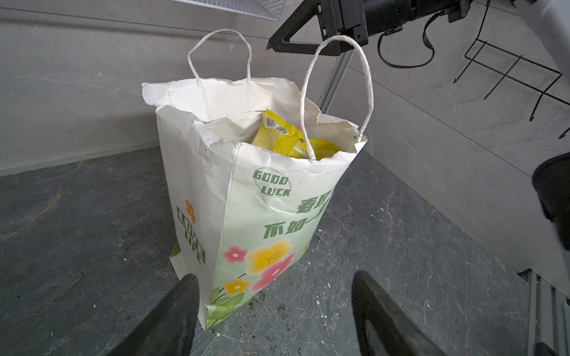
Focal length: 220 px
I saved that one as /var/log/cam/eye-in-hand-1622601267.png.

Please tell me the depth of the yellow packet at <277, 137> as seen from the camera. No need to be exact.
Around 31 cm

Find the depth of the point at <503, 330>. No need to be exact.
Around 45 cm

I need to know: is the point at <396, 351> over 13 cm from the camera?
No

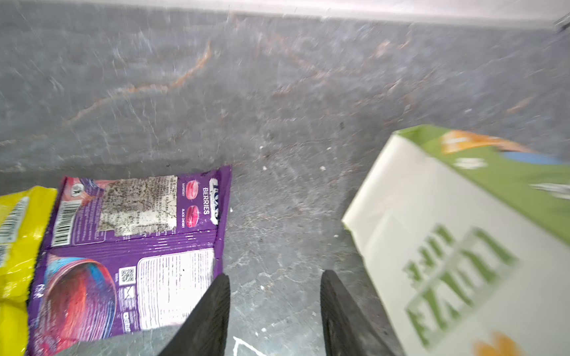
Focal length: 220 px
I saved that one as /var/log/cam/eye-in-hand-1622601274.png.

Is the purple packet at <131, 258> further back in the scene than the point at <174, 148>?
No

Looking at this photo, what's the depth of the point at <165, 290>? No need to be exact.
Around 19 cm

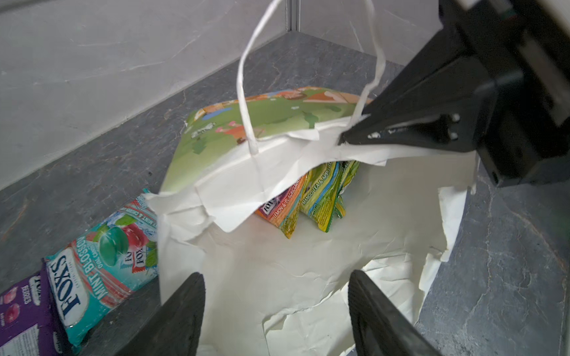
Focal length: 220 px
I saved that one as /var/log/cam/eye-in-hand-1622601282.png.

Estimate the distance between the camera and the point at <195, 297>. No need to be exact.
Around 9 cm

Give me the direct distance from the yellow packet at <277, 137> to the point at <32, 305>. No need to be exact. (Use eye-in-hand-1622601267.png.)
Around 35 cm

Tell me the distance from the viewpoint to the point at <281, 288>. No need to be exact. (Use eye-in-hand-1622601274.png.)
Around 24 cm

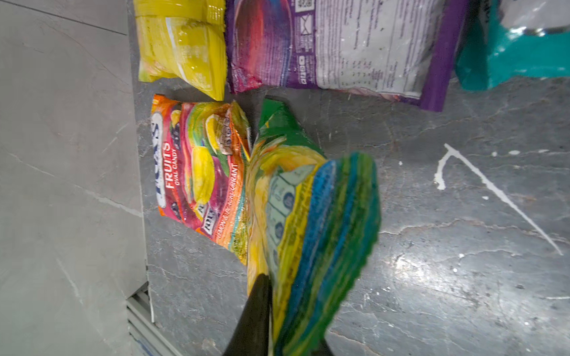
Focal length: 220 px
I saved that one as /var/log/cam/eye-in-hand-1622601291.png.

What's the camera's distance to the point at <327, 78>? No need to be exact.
Around 13 cm

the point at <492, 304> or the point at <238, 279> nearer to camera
The point at <492, 304>

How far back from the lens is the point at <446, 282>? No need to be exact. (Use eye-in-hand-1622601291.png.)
Around 15 cm

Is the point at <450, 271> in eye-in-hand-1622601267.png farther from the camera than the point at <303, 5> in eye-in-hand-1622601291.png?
Yes

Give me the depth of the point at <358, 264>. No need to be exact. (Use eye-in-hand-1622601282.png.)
Around 26 cm

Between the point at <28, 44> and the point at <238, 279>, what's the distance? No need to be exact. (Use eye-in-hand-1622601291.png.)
Around 36 cm

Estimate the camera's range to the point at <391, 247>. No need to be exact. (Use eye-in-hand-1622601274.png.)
Around 19 cm

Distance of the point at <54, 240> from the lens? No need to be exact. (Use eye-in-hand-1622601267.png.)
Around 31 cm

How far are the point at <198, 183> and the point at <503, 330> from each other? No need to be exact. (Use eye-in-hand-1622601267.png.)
Around 61 cm

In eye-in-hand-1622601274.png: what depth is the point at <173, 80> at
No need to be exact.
Around 26 cm

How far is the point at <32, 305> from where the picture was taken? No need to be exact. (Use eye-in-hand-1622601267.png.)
Around 26 cm

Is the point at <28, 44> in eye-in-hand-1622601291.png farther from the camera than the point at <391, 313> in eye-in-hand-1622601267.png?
Yes

